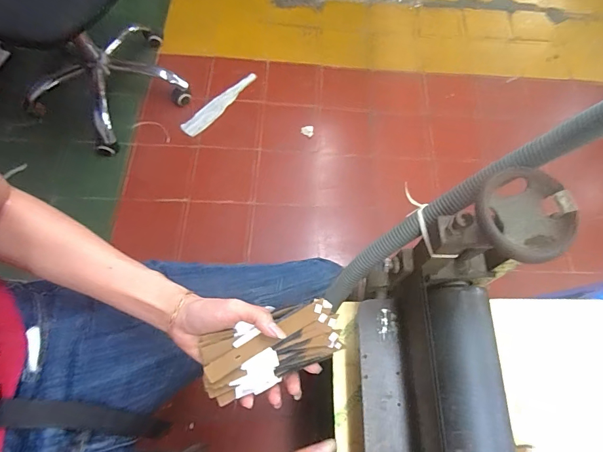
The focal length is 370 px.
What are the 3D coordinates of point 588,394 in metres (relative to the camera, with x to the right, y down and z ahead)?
(0.428, 0.251, 0.516)

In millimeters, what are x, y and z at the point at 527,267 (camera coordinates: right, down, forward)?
(673, 124, 1046)

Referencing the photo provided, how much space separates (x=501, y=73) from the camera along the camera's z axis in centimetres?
136.8

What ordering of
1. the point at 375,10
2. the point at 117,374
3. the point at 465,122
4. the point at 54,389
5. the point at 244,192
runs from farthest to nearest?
the point at 375,10
the point at 465,122
the point at 244,192
the point at 117,374
the point at 54,389

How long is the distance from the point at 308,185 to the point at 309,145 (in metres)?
0.15

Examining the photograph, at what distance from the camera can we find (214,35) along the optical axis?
149.9cm

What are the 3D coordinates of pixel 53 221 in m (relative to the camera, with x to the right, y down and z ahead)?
(-0.241, -0.005, 0.394)

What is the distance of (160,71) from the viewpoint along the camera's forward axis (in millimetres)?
1213

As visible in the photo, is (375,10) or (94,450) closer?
(94,450)

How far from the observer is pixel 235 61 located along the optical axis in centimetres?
137.8

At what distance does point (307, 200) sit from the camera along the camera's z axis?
47.17 inches

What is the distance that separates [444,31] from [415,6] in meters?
0.17

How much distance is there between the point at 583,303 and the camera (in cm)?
56.5

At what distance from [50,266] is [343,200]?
2.967 ft

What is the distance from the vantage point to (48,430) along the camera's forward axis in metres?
0.37

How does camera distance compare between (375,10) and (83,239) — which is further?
(375,10)

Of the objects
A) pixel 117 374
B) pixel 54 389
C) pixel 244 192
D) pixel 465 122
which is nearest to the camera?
pixel 54 389

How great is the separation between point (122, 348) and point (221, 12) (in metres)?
1.44

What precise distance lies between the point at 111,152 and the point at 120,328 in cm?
90.2

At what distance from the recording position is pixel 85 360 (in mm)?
418

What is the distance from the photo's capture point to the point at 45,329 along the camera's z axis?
16.30 inches

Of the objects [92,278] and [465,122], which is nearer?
[92,278]

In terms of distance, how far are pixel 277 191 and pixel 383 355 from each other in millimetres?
811
